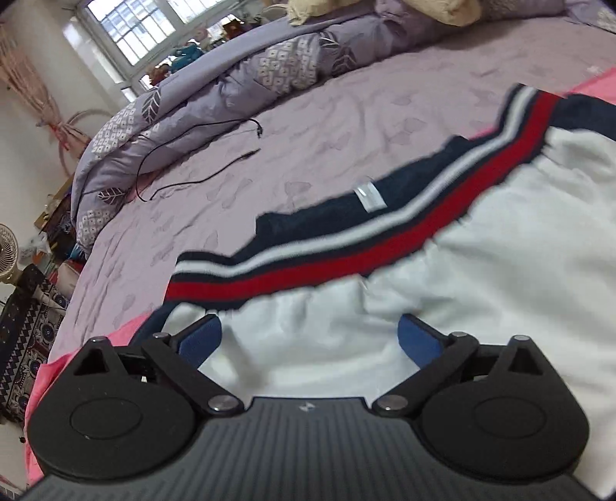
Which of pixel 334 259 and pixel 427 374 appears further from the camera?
pixel 334 259

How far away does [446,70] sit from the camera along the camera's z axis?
37.1 centimetres

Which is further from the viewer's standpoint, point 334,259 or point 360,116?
point 360,116

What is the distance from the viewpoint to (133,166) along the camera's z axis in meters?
0.66

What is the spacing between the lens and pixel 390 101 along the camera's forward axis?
14.38 inches

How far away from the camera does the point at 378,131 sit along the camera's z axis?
322 millimetres

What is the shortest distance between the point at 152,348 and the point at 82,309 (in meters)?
0.52

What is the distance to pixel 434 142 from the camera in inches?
10.27

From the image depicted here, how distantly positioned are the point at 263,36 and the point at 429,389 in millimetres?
727

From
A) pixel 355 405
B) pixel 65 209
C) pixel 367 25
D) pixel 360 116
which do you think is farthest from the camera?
pixel 65 209

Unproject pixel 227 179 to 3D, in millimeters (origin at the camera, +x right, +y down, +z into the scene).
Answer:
(-129, -111, 430)

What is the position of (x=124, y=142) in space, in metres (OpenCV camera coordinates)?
(-0.494, -0.289, 0.612)

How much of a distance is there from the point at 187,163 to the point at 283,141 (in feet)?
1.05

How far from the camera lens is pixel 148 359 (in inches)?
3.09

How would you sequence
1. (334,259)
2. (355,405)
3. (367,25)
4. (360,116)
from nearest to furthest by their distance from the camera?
(355,405)
(334,259)
(360,116)
(367,25)

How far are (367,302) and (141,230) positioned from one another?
1.684 ft

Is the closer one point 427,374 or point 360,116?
point 427,374

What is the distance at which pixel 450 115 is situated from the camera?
11.07 inches

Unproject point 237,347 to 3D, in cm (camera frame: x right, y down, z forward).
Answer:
(-3.6, 4.9, 13.6)

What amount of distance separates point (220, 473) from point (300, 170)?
1.078 ft

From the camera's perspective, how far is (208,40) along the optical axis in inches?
79.23

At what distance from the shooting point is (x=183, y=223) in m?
0.41

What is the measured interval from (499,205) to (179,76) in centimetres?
73.6
